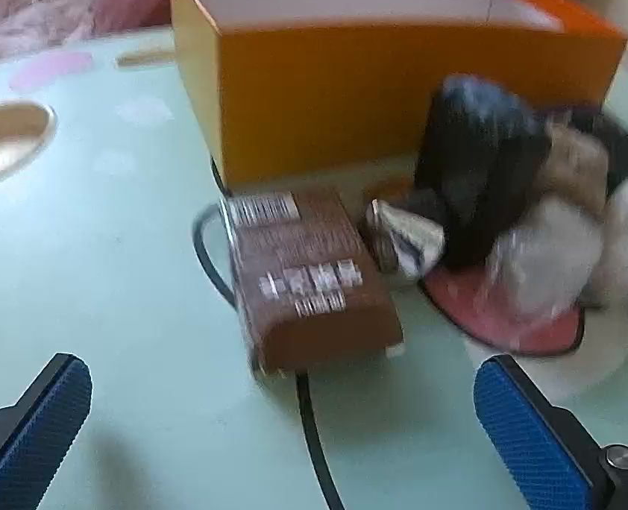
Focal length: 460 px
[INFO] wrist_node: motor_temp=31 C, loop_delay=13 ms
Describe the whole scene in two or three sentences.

A small brown package with pale printed writing lies on a light green-blue surface decorated with dark lines and colored shapes. Behind it is an open orange-yellow box, and to the right is a cluster of dark, brown and clear plastic-looking items. Two blue-padded gripper fingers reach in from the lower left and right edges.

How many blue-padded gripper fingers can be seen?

There are two blue-padded gripper fingers.

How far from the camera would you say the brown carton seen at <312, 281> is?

Approximately 12.7 cm.

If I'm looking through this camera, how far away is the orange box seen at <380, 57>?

Approximately 15.6 cm.

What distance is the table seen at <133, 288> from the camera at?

Approximately 14.4 cm.

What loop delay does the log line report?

The log line reports a loop delay of 13 ms.

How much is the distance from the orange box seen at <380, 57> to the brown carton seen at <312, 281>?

Approximately 8.8 cm.

